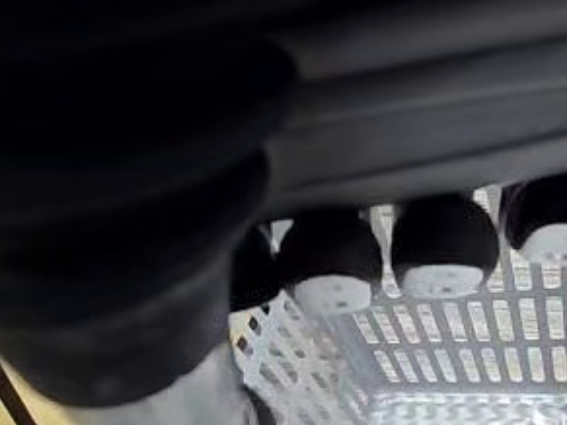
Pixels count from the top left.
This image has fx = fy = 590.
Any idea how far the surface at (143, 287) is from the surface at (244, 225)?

Around 1.3cm, point to point.

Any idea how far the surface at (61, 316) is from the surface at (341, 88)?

Around 4.3cm, point to point.

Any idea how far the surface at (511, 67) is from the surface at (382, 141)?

Around 1.8cm, point to point.

